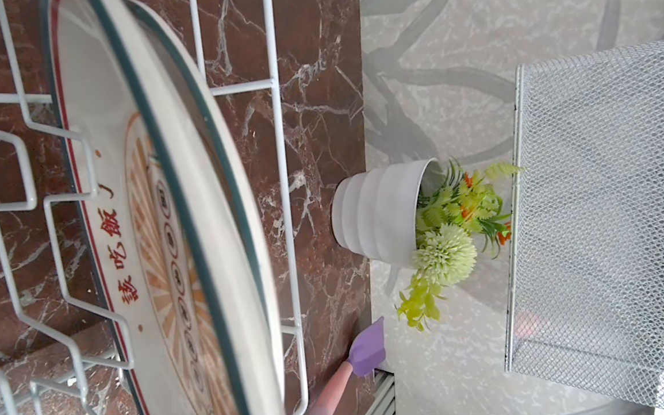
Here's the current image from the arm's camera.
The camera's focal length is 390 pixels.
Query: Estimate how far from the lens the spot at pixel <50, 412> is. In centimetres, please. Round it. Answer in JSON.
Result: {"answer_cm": 21}
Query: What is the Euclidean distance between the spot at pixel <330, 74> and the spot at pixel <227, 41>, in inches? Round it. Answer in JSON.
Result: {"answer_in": 7}
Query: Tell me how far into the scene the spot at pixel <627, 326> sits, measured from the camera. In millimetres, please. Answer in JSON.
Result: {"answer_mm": 518}
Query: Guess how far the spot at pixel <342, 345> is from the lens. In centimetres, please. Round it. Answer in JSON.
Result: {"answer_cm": 55}
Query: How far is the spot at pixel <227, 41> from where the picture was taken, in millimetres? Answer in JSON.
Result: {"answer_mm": 344}
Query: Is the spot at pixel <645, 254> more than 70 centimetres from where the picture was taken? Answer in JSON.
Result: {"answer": false}
